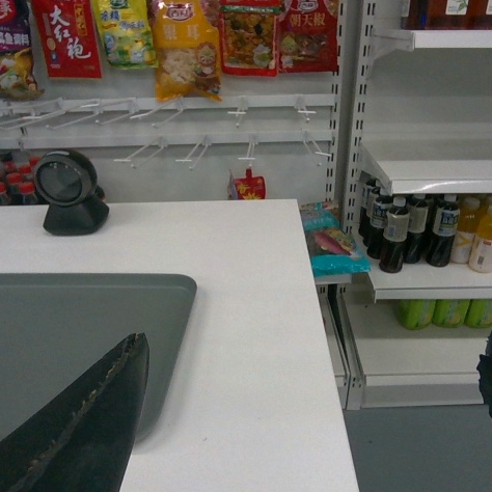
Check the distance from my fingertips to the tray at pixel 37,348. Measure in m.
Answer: 0.442 m.
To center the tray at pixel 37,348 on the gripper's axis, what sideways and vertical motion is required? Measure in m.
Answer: Left 0.267 m / down 0.246 m.
